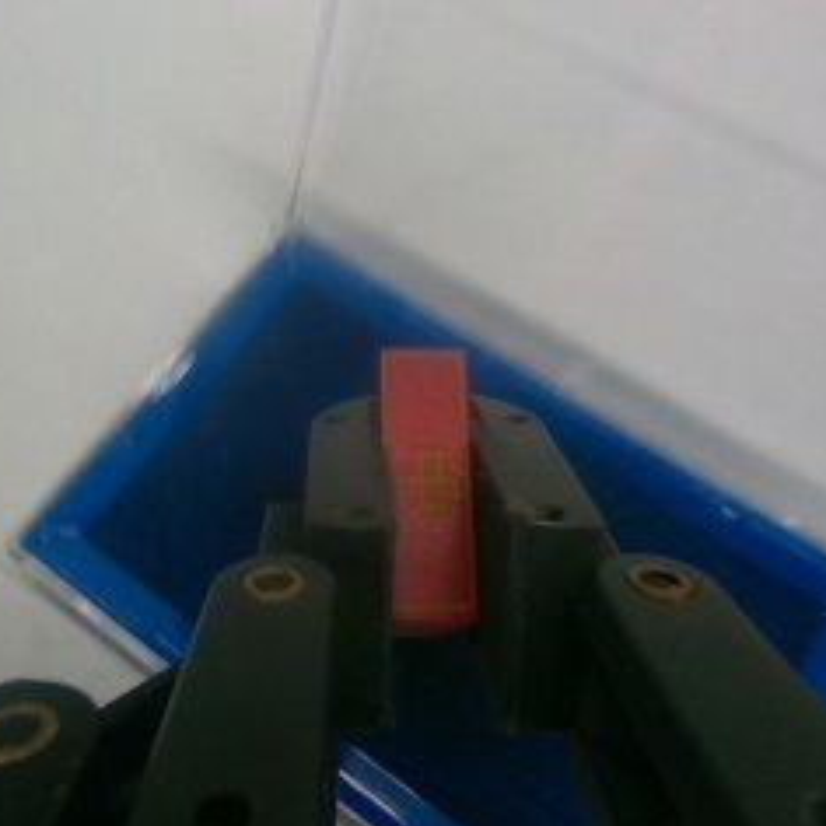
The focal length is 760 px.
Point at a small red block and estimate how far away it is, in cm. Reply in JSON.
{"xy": [425, 481], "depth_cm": 9.2}
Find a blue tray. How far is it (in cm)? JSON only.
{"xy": [190, 456], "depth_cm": 14.4}
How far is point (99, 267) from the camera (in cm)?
17.7
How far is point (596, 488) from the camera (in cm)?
14.2
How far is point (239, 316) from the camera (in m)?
0.15
